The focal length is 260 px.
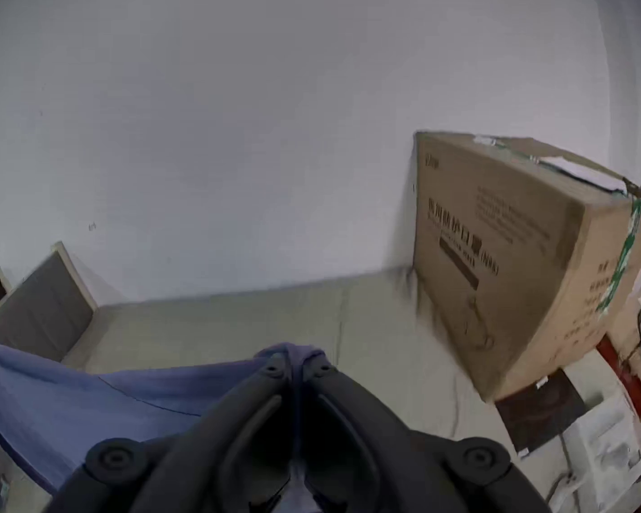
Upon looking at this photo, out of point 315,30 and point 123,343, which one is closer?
point 315,30

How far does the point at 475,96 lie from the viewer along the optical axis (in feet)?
2.082

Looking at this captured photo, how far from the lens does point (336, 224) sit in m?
0.859

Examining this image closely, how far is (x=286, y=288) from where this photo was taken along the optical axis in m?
0.942

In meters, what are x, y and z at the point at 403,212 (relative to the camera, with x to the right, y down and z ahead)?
(0.293, -0.152, 0.860)

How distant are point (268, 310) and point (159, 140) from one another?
67.5 cm

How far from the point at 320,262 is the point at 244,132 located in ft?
1.693

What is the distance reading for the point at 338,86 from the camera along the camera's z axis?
0.630 metres

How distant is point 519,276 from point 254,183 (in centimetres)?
73.7

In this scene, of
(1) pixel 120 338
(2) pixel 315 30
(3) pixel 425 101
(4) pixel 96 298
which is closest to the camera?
(2) pixel 315 30

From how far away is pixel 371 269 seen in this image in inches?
38.11

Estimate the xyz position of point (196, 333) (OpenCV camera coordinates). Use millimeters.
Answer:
(-416, 266, 777)

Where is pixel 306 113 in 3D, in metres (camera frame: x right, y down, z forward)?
(-0.035, -0.413, 0.667)

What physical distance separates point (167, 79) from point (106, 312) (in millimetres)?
1032

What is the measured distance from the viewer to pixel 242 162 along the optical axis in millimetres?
723

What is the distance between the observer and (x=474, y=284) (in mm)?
537

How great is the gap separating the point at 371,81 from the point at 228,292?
89.7 cm

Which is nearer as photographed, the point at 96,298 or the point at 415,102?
the point at 415,102

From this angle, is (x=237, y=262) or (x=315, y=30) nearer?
(x=315, y=30)

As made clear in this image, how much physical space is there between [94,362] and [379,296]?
3.549 ft

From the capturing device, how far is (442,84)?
0.627 m

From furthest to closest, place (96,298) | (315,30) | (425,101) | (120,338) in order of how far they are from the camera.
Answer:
1. (96,298)
2. (120,338)
3. (425,101)
4. (315,30)

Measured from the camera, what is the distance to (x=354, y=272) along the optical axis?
96.8 centimetres
